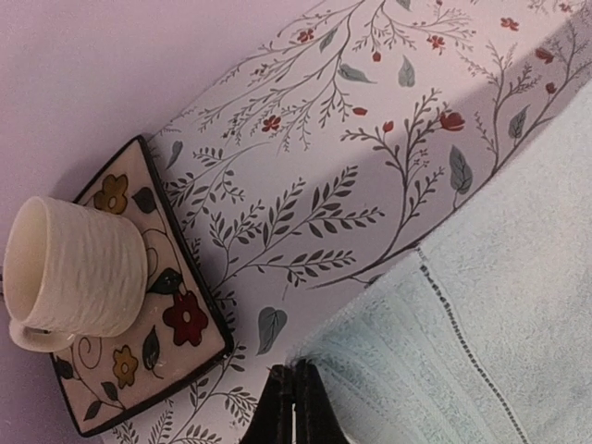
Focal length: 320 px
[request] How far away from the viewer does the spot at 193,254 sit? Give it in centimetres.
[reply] 22.0 centimetres or so.
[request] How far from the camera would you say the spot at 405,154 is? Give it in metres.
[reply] Close to 0.184 metres.
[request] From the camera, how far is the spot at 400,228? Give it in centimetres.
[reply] Around 17.4 centimetres.
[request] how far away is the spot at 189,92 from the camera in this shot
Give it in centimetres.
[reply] Roughly 26.3 centimetres.
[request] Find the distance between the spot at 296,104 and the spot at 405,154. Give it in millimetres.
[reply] About 90 millimetres apart.
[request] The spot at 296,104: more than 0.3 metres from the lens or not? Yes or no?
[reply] no
